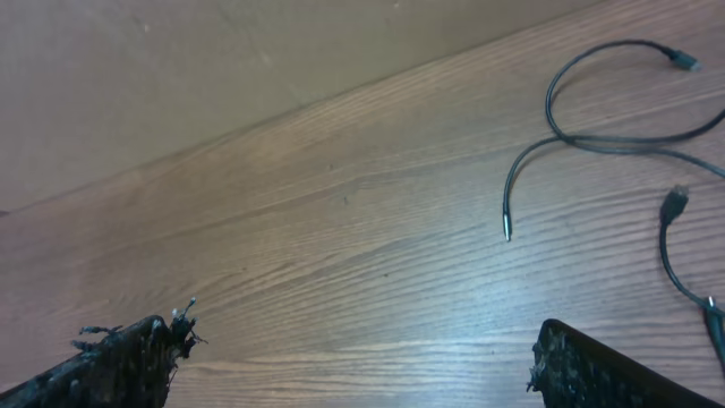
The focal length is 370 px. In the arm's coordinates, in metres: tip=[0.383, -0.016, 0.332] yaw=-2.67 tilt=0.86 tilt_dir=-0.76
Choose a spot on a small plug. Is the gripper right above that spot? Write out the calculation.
Small plug: pixel (675, 200)
Spot straight below the gripper: (477, 342)
Offset right in the picture: about 0.206 m
Offset up in the picture: about 0.134 m
Picture right, in the arm's axes = (cos(yaw), sin(yaw)) = (cos(-2.67), sin(-2.67)) = (-0.891, -0.454)
Picture up, in the arm's axes = (-sin(yaw), cos(yaw)) = (0.454, -0.891)
Move = offset right * picture right + offset up * picture up = 0.206 * (-0.891, -0.454) + 0.134 * (0.454, -0.891) = (-0.123, -0.213) m
New position = tip + move = (0.383, -0.016) + (-0.123, -0.213) = (0.260, -0.229) m
Distance to move = sqrt((-0.123)^2 + (-0.213)^2) = 0.246 m
Lined up (within 0.02 m)? 0.246 >= 0.02, so no
